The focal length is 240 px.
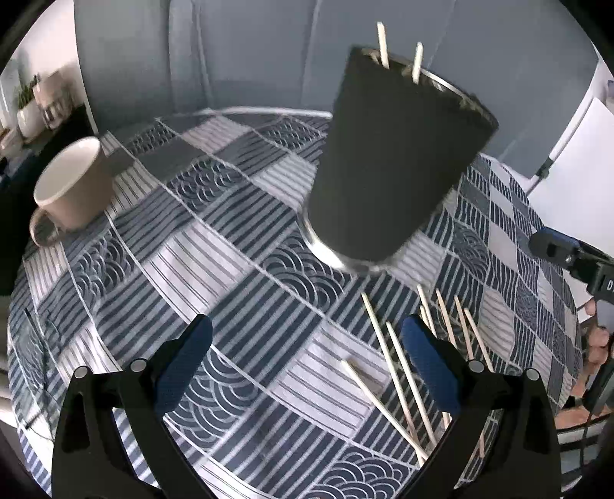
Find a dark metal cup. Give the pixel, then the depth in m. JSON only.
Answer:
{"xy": [392, 161], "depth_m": 0.120}

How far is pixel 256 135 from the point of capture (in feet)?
0.972

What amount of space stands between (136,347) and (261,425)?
0.113 m

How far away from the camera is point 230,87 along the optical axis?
0.287 m

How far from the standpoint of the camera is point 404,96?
0.290 feet

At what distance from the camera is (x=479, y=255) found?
256 millimetres

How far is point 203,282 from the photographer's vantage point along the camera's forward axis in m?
0.181

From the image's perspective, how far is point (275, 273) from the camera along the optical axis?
19.7cm

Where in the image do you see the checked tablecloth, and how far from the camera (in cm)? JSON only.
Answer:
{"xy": [215, 246], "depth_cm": 20.0}

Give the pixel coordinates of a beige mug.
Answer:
[73, 184]

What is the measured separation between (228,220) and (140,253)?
0.303ft

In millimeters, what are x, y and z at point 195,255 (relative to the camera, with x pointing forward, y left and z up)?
(191, 97, -5)

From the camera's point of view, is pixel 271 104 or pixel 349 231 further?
pixel 271 104

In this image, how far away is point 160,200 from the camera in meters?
0.214

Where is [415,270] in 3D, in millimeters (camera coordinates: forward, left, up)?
(225, -113, -21)

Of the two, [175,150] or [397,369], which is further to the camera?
[175,150]

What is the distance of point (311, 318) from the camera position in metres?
0.182

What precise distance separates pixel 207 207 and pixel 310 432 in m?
0.220

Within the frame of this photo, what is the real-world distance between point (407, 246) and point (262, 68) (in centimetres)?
31.7

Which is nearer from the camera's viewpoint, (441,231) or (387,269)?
(387,269)
